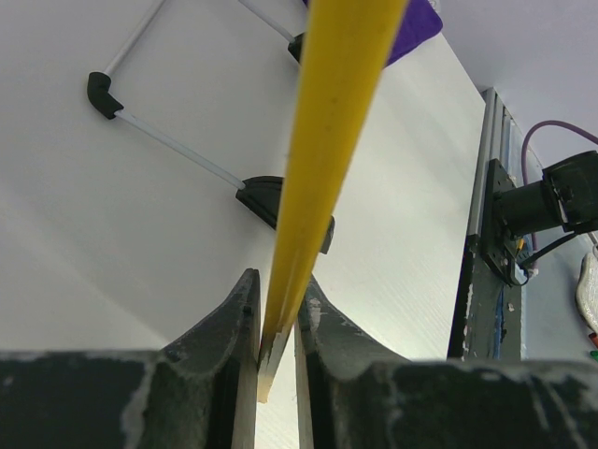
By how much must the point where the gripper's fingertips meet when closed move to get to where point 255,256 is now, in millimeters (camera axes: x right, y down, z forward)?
(-20, 2, 108)

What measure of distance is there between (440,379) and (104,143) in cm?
21.7

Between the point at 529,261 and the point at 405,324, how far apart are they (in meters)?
0.307

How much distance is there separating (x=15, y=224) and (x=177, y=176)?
3.48 inches

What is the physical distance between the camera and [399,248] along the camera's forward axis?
1.237ft

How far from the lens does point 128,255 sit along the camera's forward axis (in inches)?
7.91

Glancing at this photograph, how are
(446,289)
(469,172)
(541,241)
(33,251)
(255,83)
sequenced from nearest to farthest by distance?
(33,251) → (255,83) → (446,289) → (469,172) → (541,241)

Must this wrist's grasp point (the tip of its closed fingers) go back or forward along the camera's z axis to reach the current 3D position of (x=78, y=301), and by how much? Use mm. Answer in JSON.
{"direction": "forward", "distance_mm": 30}

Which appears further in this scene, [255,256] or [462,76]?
[462,76]

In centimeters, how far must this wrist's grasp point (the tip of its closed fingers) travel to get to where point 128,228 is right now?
9.9

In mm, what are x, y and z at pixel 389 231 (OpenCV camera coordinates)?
(82, 6, 372)

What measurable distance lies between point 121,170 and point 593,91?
79.1 cm

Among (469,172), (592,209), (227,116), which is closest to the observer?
(227,116)

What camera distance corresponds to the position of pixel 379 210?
1.222 feet

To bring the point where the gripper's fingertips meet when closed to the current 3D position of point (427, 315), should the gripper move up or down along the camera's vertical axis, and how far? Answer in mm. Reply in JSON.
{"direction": "down", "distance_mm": 65}

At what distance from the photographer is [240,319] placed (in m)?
0.095

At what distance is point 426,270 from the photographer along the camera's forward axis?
0.397 meters

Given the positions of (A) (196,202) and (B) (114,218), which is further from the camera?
(A) (196,202)

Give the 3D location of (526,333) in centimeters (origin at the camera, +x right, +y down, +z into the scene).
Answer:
(28.7, 13.8, 51.9)

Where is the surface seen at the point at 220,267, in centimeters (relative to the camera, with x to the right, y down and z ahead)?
(-4.6, 2.5, 23.7)

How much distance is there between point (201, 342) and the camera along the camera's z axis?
0.265 feet

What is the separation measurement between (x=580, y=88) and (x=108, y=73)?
77.0 cm

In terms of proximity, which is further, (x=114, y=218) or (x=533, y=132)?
(x=533, y=132)

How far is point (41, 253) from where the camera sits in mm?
174

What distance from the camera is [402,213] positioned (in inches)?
15.64

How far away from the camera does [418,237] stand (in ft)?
1.335

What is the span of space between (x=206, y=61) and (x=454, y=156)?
1.203ft
